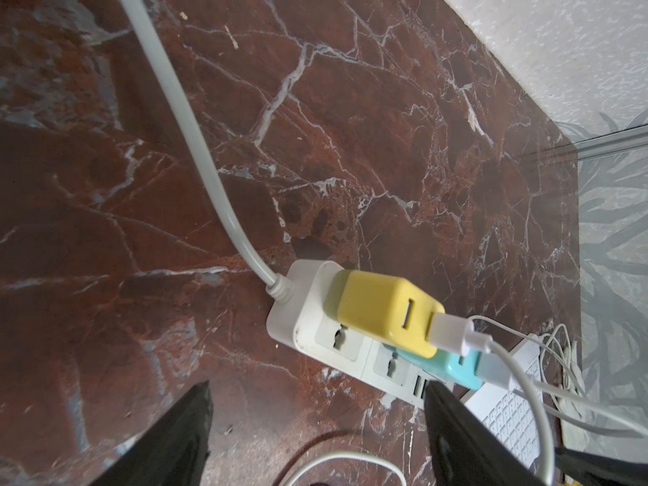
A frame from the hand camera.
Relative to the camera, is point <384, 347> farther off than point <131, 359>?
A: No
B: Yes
B
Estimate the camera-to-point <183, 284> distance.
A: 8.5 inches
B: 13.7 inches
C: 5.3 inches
C
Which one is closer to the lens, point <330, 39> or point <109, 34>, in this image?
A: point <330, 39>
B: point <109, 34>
B
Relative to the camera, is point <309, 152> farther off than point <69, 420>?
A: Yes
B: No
A
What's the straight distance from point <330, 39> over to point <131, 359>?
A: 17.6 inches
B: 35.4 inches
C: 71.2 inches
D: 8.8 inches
D
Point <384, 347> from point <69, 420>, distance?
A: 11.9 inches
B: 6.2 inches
B
